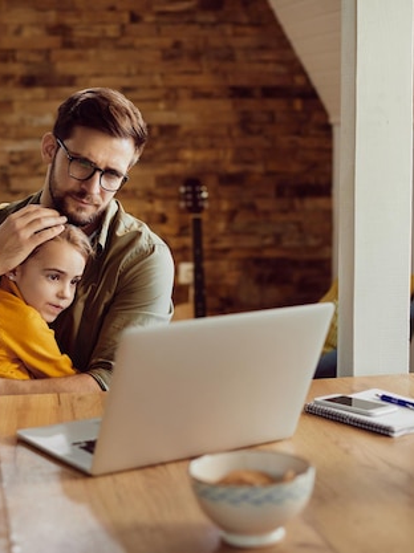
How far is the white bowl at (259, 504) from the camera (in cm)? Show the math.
Opposite edges: (190, 480), (315, 480)
True size ≈ 15.1 cm
Apparent size = 315 - 190 = 125 px
Focal length ≈ 1120 px
Distance = focal length * true size / apparent size = 1120 * 15.1 / 125 = 135.3 cm
